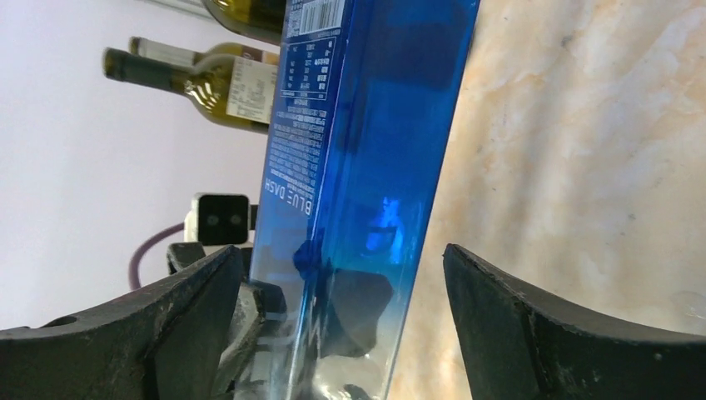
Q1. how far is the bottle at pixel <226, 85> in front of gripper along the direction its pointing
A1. 23.8 centimeters

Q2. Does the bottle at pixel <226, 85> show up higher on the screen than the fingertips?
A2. Yes

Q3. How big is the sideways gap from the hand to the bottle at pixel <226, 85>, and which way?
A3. Left 12.1 centimeters

